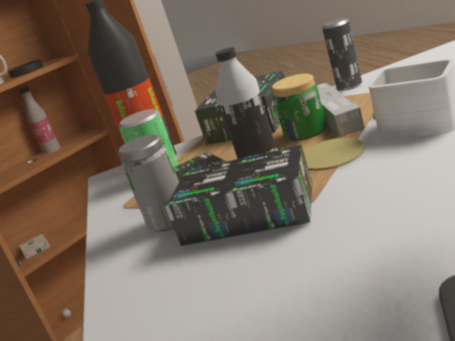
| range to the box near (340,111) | 34.5 inches |
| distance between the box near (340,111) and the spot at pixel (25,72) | 47.2 inches |
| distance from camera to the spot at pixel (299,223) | 26.2 inches |
